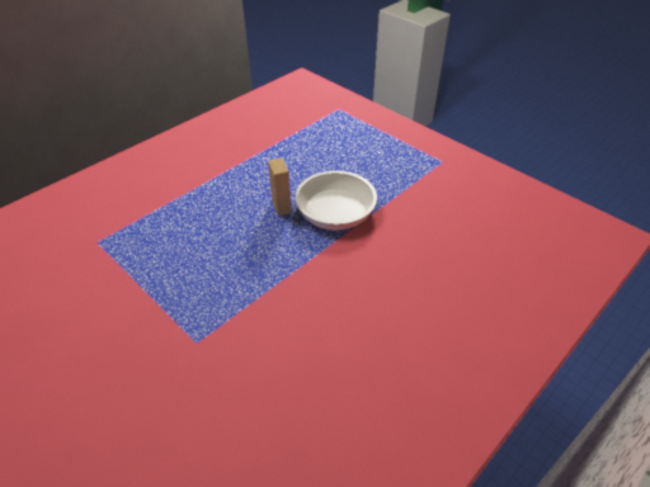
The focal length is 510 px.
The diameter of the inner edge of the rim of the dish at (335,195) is 112 mm.
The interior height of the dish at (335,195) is 24 mm.
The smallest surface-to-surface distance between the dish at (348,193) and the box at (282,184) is 7 mm.
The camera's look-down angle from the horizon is 46 deg.
